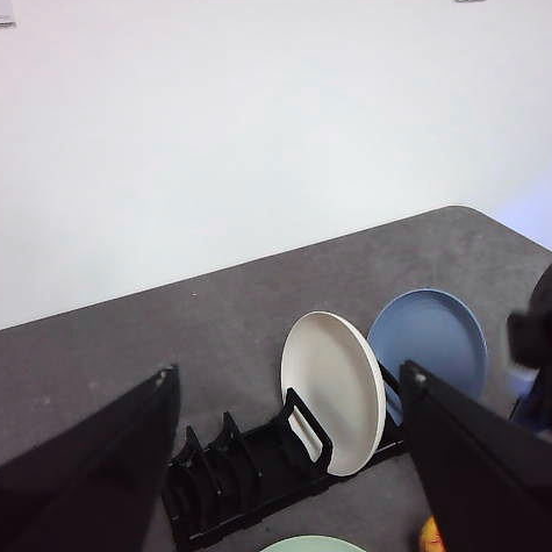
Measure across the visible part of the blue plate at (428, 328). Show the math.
True size ~ 16.8 cm
Opposite edges: (373, 323), (487, 352)
Size in pixels = sqrt((487 - 373)**2 + (352 - 323)**2) = 118 px
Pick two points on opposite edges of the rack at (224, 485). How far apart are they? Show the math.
True size ~ 20.4 cm
Opposite edges: (163, 502), (322, 429)
Size in pixels = sqrt((322 - 163)**2 + (502 - 429)**2) = 175 px
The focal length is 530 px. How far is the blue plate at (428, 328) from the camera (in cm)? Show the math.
Distance = focal length * true size / size in pixels = 530 * 16.8 / 118 = 75.5 cm
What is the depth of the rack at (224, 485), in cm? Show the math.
Distance = focal length * true size / size in pixels = 530 * 20.4 / 175 = 61.8 cm
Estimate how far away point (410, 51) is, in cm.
99.8
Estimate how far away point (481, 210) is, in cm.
136.0
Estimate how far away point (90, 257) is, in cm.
90.6
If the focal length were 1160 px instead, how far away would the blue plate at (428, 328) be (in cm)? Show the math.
Distance = focal length * true size / size in pixels = 1160 * 16.8 / 118 = 165.2 cm
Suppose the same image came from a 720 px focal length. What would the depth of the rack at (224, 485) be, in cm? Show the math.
Distance = focal length * true size / size in pixels = 720 * 20.4 / 175 = 83.9 cm
